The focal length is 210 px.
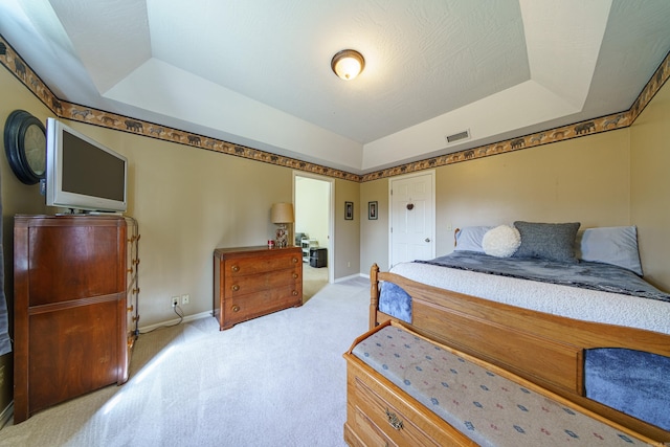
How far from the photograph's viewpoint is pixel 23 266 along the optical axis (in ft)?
4.08

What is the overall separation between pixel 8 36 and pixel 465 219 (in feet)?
14.8

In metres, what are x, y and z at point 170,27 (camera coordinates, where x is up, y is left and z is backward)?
(1.52, 1.28, -1.61)

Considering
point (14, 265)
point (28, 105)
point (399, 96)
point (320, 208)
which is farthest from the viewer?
point (320, 208)

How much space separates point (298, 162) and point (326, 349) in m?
2.78

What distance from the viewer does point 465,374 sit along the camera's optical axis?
99cm

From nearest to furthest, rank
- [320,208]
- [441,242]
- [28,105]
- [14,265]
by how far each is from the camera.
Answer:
[14,265] → [28,105] → [441,242] → [320,208]

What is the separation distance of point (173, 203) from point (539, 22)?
144 inches

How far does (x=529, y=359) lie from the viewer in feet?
3.52

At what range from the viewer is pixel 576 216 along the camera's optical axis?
7.68 feet

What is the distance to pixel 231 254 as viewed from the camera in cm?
234

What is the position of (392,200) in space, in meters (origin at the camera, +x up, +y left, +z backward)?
(0.45, -1.10, -4.03)

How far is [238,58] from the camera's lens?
1890mm

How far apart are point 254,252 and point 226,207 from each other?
817 millimetres

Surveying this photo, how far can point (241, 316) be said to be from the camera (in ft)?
8.04

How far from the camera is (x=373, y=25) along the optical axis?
159 cm

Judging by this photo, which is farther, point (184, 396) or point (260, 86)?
point (260, 86)

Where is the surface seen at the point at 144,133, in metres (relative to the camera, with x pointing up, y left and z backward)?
(0.98, 2.08, -2.28)

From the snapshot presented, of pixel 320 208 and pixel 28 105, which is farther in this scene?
pixel 320 208

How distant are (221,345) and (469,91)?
375cm

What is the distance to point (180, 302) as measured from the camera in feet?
8.16

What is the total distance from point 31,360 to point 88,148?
1419 millimetres

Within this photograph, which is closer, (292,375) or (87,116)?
(292,375)
